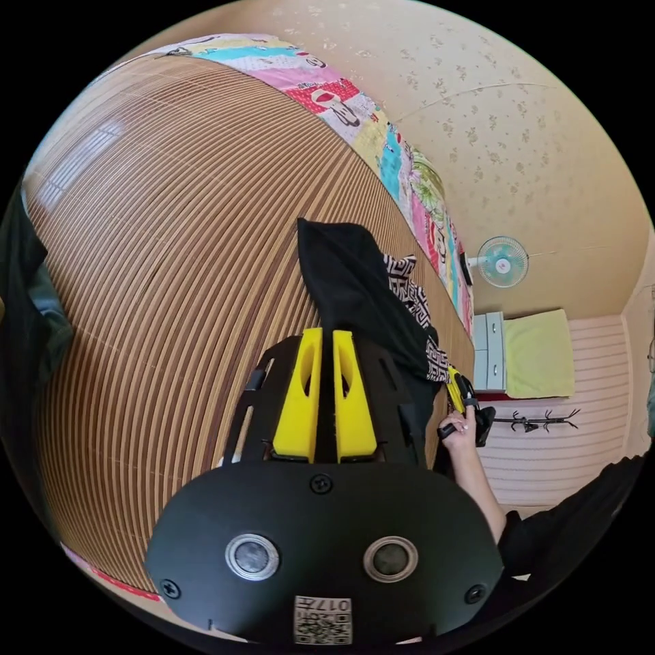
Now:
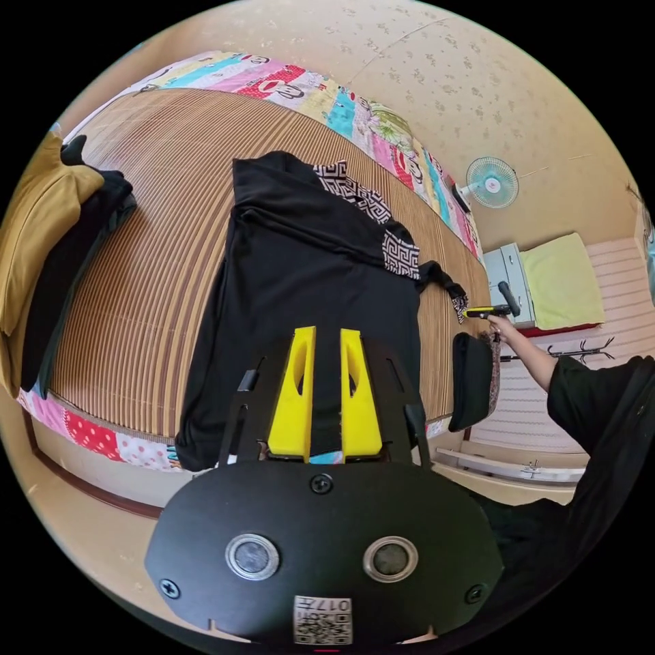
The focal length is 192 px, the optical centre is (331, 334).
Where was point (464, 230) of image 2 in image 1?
[465, 309]
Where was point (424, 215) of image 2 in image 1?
[444, 306]
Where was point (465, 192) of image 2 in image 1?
[472, 263]
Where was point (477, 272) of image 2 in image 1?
[468, 353]
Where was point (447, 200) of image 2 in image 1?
[458, 277]
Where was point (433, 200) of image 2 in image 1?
[449, 281]
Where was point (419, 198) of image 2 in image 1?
[441, 282]
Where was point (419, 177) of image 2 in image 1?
[443, 255]
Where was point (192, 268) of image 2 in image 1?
hidden
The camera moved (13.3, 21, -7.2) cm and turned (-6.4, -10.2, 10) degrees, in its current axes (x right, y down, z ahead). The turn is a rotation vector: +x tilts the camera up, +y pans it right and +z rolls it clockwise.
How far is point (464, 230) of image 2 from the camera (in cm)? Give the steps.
Same point in image 1: (465, 309)
Lens distortion: too large to triangulate
Depth by eye ≈ 87.5 cm
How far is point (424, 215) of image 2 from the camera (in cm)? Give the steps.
Same point in image 1: (444, 306)
Lens distortion: too large to triangulate
Depth by eye ≈ 60.1 cm
